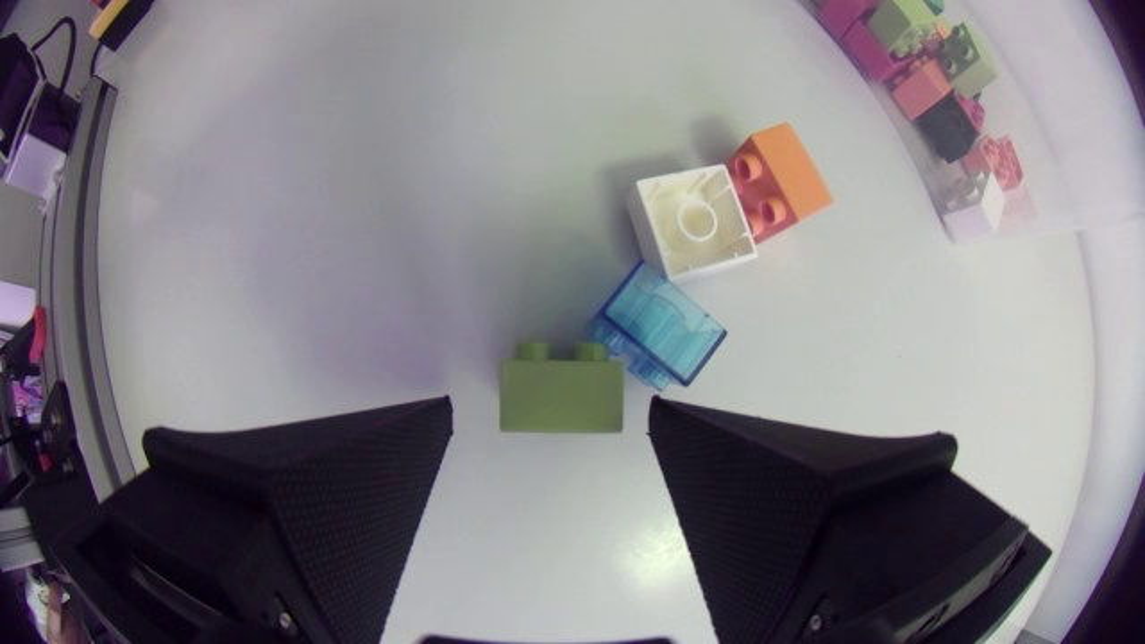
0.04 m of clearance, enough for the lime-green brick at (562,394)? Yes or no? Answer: Yes
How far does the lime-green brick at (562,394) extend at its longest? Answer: 0.031 m
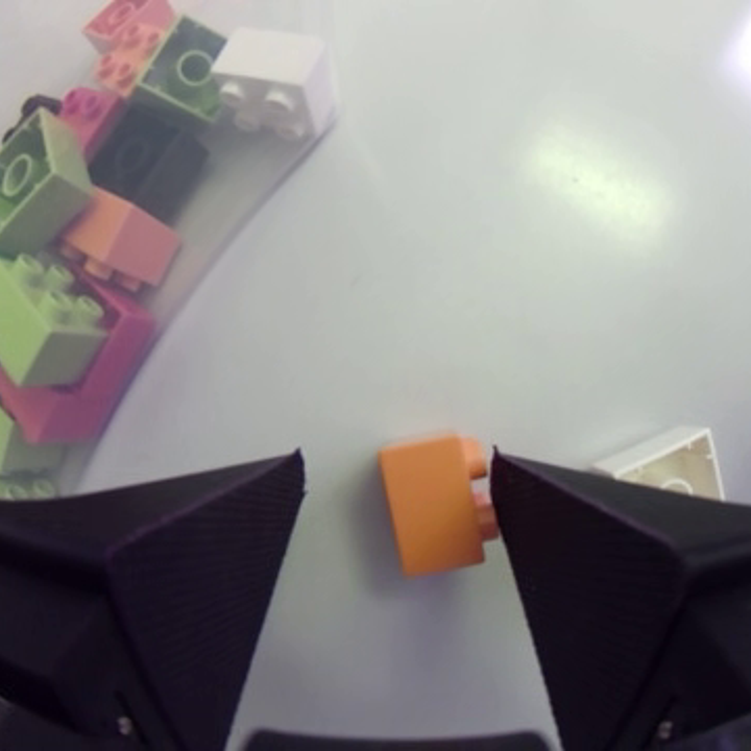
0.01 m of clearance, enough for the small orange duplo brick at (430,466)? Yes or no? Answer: No
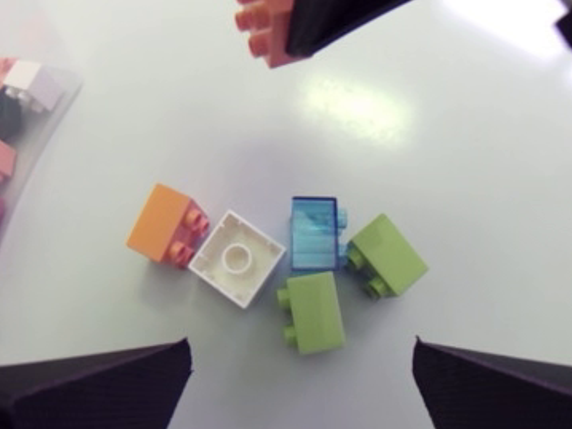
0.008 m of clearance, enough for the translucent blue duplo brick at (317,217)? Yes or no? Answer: No
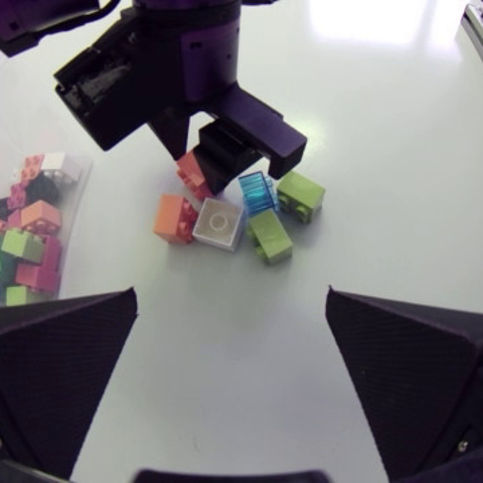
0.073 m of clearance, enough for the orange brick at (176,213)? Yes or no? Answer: Yes
